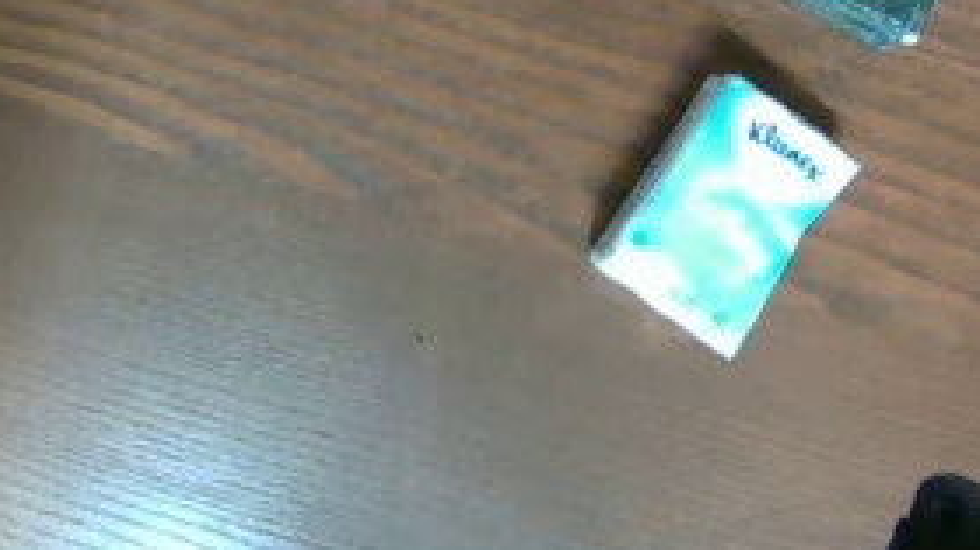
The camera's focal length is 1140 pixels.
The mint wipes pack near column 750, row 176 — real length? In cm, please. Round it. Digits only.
7
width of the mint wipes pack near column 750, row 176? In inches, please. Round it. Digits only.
2
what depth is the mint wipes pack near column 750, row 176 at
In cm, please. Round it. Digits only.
35
